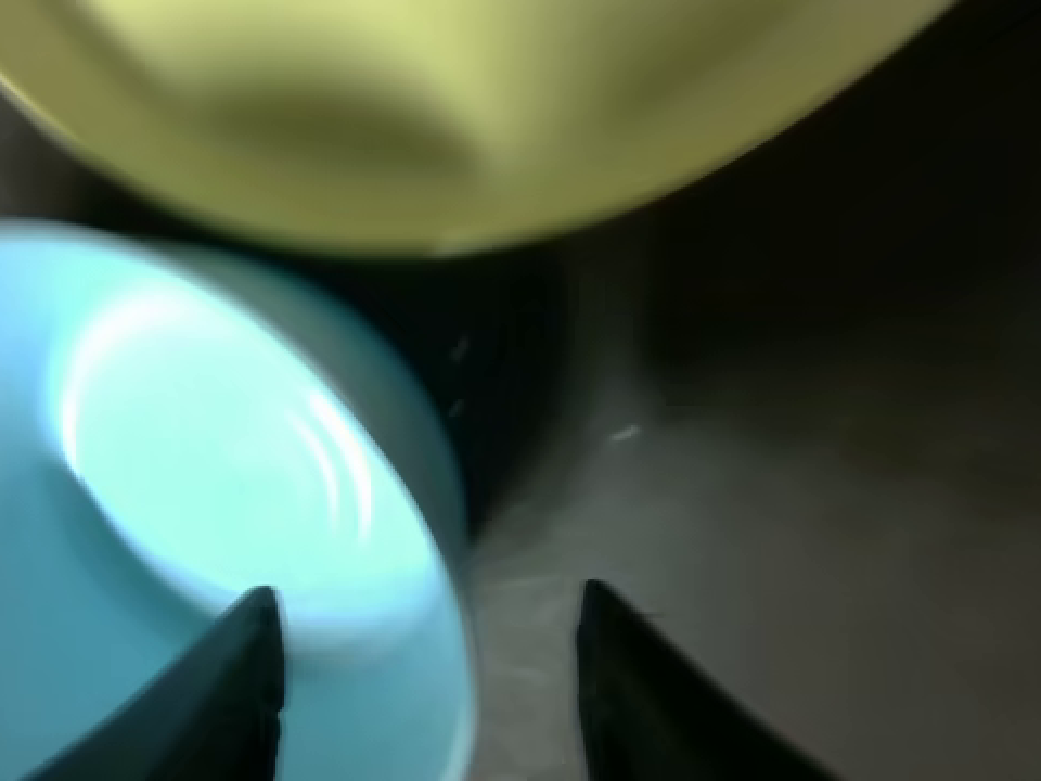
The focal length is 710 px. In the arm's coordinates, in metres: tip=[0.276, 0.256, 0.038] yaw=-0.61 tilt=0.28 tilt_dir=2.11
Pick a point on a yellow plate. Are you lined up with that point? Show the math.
Yellow plate: pixel (343, 126)
Going straight down, the gripper lands at: (477, 498)
Offset right in the image ≈ -0.025 m
Offset up in the image ≈ 0.067 m
Image right, in the arm's axes = (cos(yaw), sin(yaw)) = (cos(-0.61), sin(-0.61)) = (0.820, -0.573)
Image up, in the arm's axes = (-sin(yaw), cos(yaw)) = (0.573, 0.820)
Move = offset right × image right + offset up × image up = -0.025 × (0.820, -0.573) + 0.067 × (0.573, 0.820) = (0.018, 0.069) m
Goal = tip + move = (0.276, 0.256) + (0.018, 0.069) = (0.294, 0.325) m
Distance to move = √(0.018² + 0.069²) = 0.071 m
Lined up (within 0.02 m)? 0.071 ≥ 0.02, so no
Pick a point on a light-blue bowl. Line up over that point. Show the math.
Light-blue bowl: pixel (111, 434)
Going straight down, the gripper lands at: (477, 498)
Offset right in the image ≈ -0.078 m
Offset up in the image ≈ 0.005 m
Image right, in the arm's axes = (cos(yaw), sin(yaw)) = (cos(-0.61), sin(-0.61)) = (0.820, -0.573)
Image up, in the arm's axes = (-sin(yaw), cos(yaw)) = (0.573, 0.820)
Move = offset right × image right + offset up × image up = -0.078 × (0.820, -0.573) + 0.005 × (0.573, 0.820) = (-0.061, 0.049) m
Goal = tip + move = (0.276, 0.256) + (-0.061, 0.049) = (0.215, 0.305) m
Distance to move = √((-0.061)² + 0.049²) = 0.078 m
Lined up before the move (within 0.02 m)? 0.078 ≥ 0.02, so no
